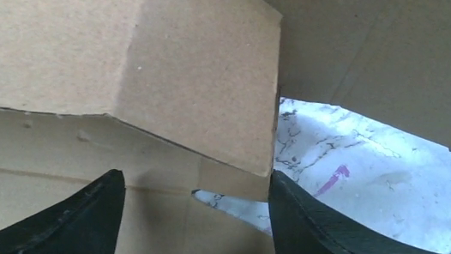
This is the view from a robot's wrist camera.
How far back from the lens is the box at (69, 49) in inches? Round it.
3

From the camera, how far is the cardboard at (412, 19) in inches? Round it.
4

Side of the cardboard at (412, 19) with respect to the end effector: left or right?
right

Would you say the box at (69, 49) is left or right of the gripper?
left

